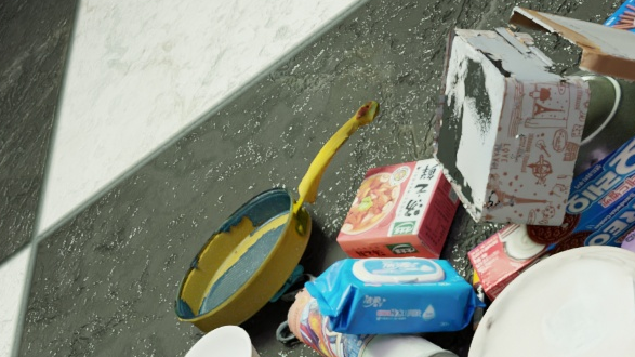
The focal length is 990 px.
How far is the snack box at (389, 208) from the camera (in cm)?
105.7
